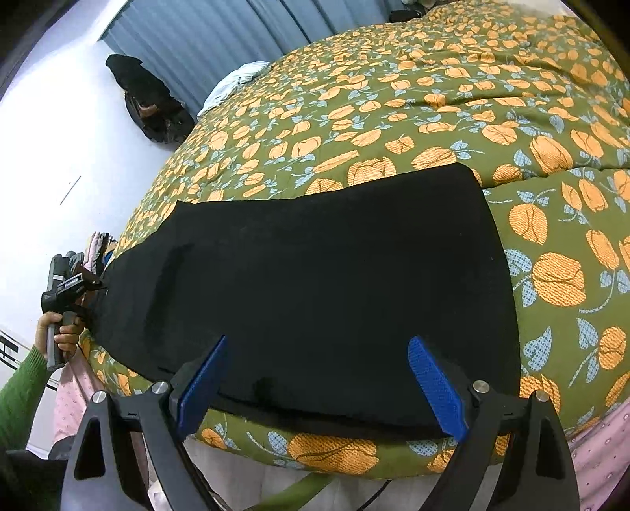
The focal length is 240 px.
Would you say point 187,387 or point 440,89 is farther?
point 440,89

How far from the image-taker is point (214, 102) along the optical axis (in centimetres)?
105.9

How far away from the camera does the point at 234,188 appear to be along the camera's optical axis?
313 millimetres

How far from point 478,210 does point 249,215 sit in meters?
0.192

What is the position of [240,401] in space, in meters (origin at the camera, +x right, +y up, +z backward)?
(-0.051, -0.087, -0.137)

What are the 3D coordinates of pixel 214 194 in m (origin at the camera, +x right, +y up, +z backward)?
(-0.161, 0.116, -0.336)

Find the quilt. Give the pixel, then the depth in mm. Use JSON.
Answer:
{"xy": [433, 98], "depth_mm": 256}

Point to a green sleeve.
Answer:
(20,397)

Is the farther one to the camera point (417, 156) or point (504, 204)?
point (417, 156)

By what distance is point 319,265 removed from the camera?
0.509ft

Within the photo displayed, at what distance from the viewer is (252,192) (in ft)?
0.921

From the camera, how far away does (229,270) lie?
0.618ft

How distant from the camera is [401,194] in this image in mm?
153

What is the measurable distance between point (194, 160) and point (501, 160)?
58.1 cm

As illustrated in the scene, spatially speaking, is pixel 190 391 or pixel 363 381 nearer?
pixel 190 391

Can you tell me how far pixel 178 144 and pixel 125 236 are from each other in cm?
231.1

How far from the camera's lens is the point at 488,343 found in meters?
0.094

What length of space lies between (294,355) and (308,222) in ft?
0.314

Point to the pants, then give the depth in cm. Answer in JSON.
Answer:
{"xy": [315, 283], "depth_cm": 15.0}

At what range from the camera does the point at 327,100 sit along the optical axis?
34.8cm
